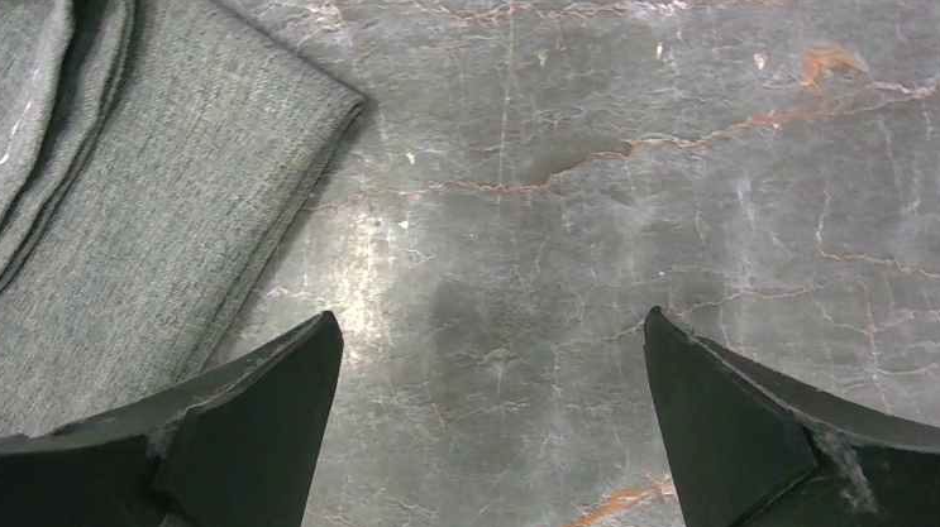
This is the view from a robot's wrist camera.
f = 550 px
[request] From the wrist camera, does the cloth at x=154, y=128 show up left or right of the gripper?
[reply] Left.
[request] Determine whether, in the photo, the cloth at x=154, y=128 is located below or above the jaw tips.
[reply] Above.
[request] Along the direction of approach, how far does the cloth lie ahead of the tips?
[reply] 9.1 centimetres.
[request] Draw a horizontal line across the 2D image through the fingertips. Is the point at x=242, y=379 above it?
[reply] No.
